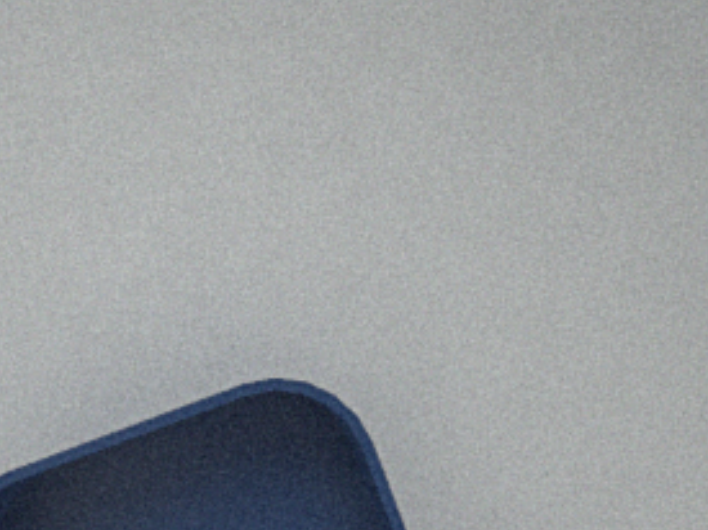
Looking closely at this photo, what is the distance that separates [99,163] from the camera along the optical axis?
252mm

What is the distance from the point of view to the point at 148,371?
24.3 cm

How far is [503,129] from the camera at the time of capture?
26.8 centimetres

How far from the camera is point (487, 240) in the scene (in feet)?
0.857

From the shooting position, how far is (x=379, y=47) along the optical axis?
26.8 cm

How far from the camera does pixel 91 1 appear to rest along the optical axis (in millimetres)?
261
